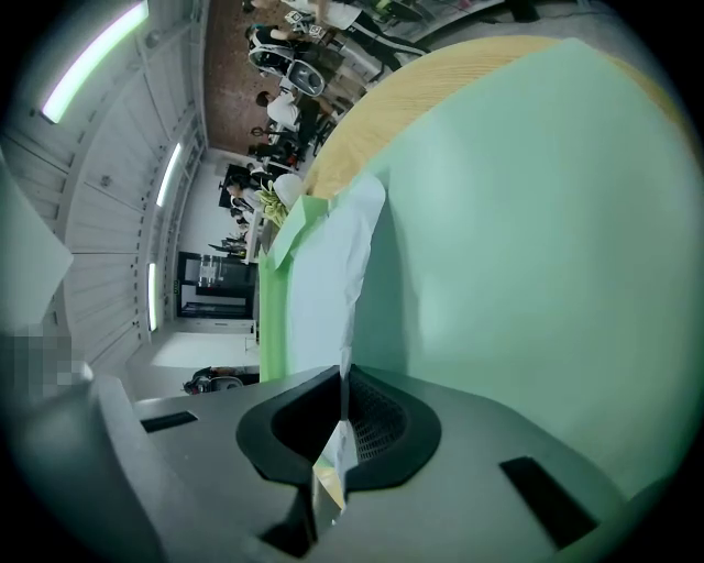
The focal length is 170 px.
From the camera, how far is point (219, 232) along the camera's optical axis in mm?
3680

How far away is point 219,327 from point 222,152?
4.738 meters

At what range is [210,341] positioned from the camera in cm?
274.7

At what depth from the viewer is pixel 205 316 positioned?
372.0cm

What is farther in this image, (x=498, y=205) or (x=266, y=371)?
(x=266, y=371)

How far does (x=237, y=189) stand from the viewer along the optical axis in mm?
1730

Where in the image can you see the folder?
[517, 242]

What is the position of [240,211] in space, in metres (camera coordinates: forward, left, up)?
(2.559, 1.973, 1.293)

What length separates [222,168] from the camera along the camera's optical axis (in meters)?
3.291

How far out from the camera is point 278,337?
309 millimetres

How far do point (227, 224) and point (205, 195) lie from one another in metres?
1.019

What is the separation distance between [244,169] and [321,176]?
4.940 metres

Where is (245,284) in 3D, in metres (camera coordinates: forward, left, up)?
(4.427, 3.042, -0.024)

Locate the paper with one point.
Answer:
[330, 275]

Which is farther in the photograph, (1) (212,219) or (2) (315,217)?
(1) (212,219)

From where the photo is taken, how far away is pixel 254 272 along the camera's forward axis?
4513 mm

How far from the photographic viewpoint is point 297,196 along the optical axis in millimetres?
254

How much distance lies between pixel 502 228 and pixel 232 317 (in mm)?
5445

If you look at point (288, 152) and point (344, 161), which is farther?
point (288, 152)
